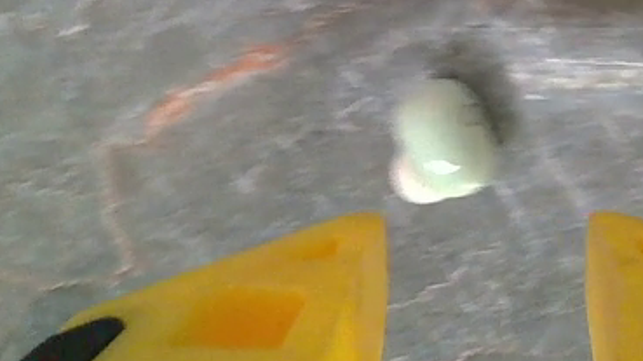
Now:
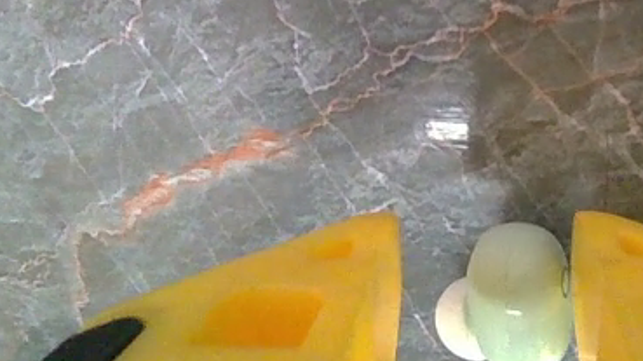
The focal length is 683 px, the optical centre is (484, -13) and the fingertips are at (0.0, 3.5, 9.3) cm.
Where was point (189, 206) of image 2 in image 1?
[201, 115]
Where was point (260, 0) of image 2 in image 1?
out of view
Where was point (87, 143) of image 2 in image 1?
[116, 65]
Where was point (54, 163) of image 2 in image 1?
[88, 83]
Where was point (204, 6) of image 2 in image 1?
out of view
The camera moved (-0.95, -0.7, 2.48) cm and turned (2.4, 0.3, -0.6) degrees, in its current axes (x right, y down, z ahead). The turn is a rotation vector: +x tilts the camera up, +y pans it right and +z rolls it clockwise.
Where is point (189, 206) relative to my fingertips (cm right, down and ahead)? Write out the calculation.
Match in image 1: (201, 115)
Lens distortion: small
With the camera's turn undone = (201, 115) rotated by (-2.4, -0.3, 0.6) degrees = (193, 142)
Parallax in y = 142 - 206 = -64 px
Pixels from centre = 142 - (-13) = 155 px
Depth = (focal length · move down - pixels from centre · move ahead) / parallax = (683 · (-0.7) - 155 · 2.48) / (-64) = (-478.1 - 384.4) / (-64) = -862.5 / (-64) = 13.5 cm
Right of the camera = (x - centre x) · depth / focal length = (189 - 484) · 13.5 / 683 = -5.8 cm
Down from the camera = (y - centre y) · depth / focal length = (206 - (-13)) · 13.5 / 683 = 4.3 cm
From the fingertips = (right, down, depth) - fingertips = (-5.8, 4.3, 13.5) - (0.0, 3.5, 9.3) = (-5.8, 0.8, 4.2) cm
Between the fingers? no
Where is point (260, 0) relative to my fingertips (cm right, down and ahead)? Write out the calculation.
Match in image 1: out of view, so can't triangulate
Estimated depth ≈ 10.7 cm
Right of the camera = (x - centre x) · depth / focal length = (260 - 484) · 10.7 / 683 = -3.5 cm
Down from the camera = (y - centre y) · depth / focal length = (0 - (-13)) · 10.7 / 683 = 0.2 cm
From the fingertips = (right, down, depth) - fingertips = (-3.5, 0.2, 10.7) - (0.0, 3.5, 9.3) = (-3.5, -3.3, 1.4) cm
Between the fingers? no
